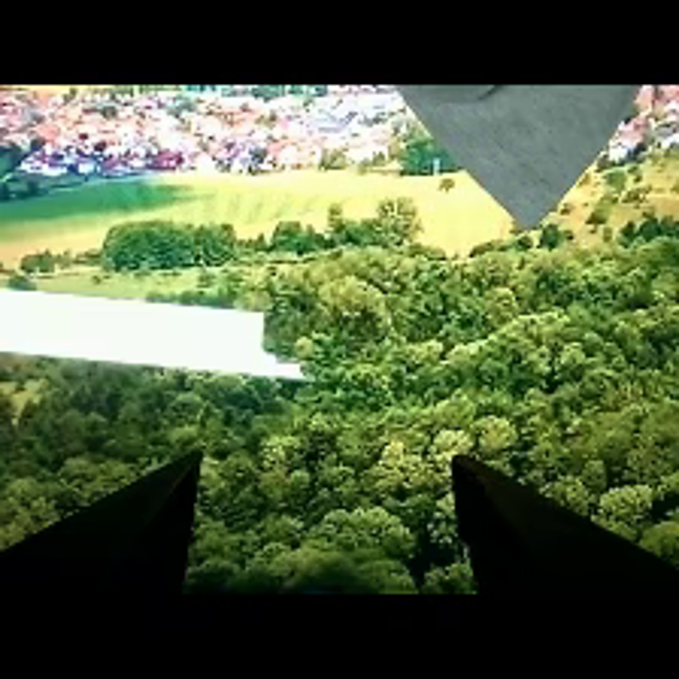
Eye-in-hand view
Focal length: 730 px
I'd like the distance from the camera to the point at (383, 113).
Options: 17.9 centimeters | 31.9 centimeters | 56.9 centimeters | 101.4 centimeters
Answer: 31.9 centimeters
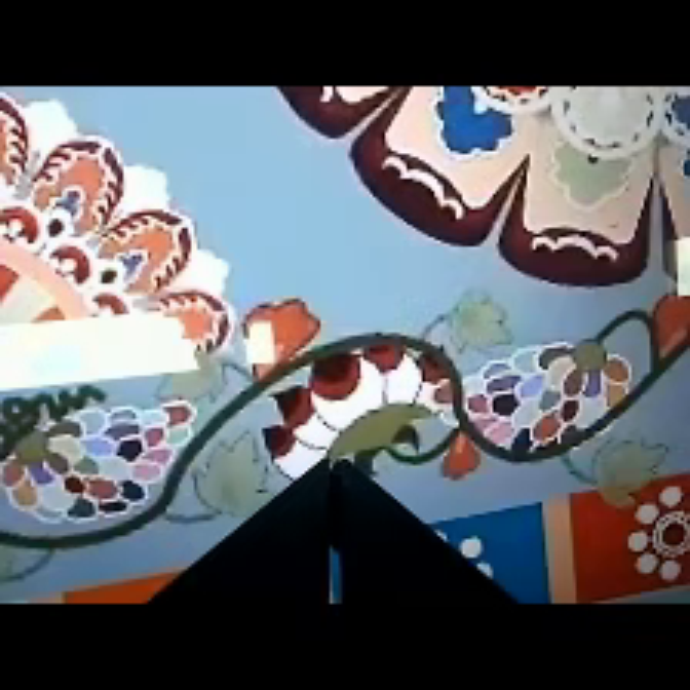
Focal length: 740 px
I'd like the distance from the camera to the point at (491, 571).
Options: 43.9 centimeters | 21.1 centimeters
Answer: 43.9 centimeters
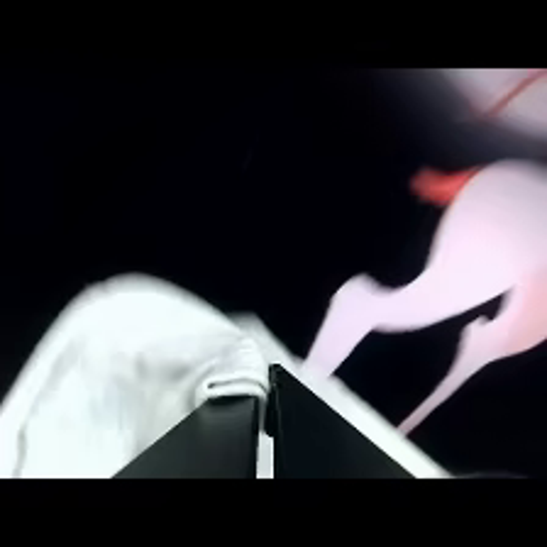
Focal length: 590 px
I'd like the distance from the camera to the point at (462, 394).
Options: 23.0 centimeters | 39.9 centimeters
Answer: 39.9 centimeters
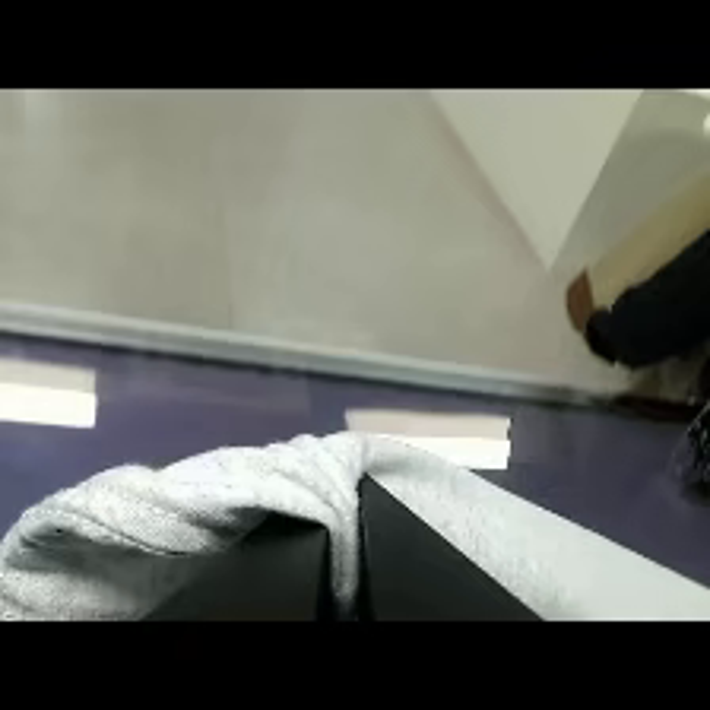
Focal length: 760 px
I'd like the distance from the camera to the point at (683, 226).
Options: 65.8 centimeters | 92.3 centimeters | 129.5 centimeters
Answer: 129.5 centimeters
